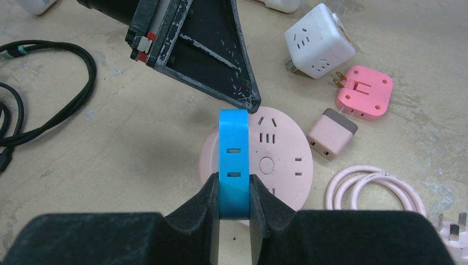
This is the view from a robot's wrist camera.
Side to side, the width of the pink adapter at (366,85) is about 6.6 centimeters.
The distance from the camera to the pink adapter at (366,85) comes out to 29.3 centimeters.
